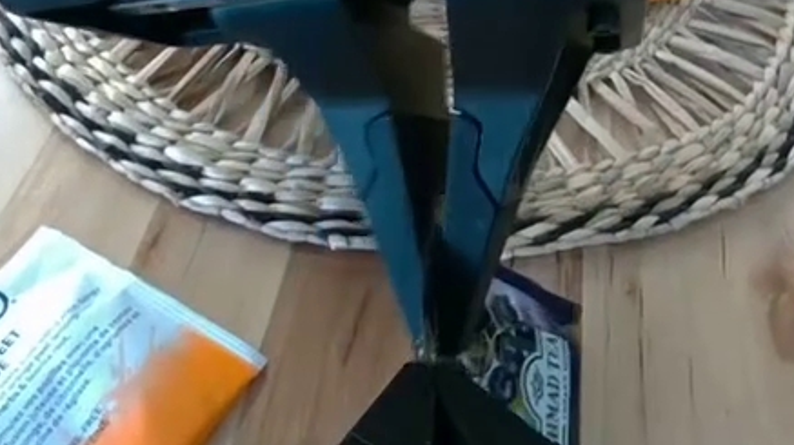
the white-and-orange sachet @ (46, 389) fingertip range (centimeters) ... 10
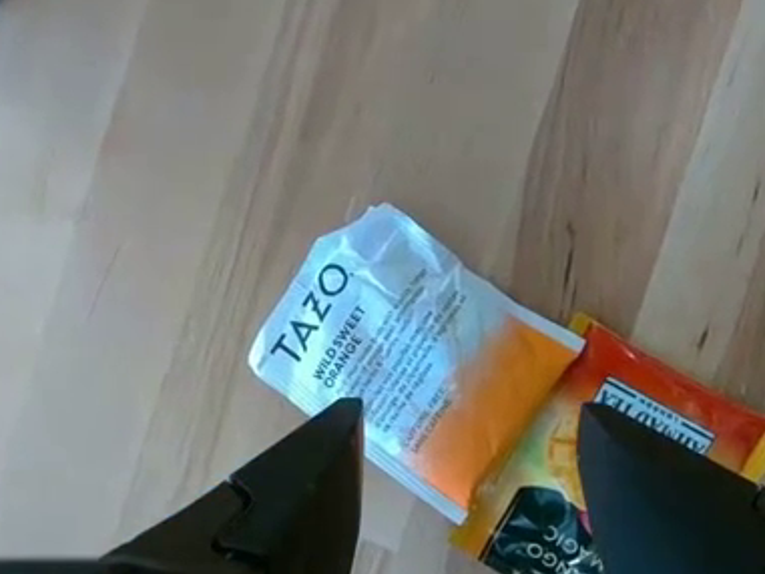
the white-and-orange tea sachet @ (416, 382) fingertip range (centimeters) ... 8
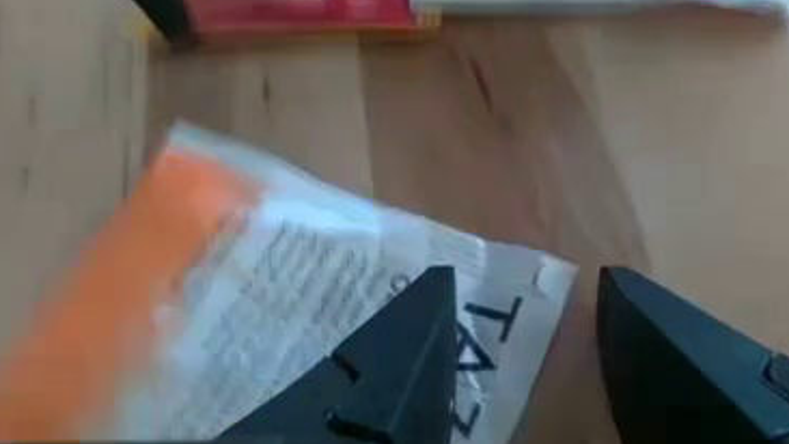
the white-and-orange sachet @ (255, 313) fingertip range (centimeters) ... 5
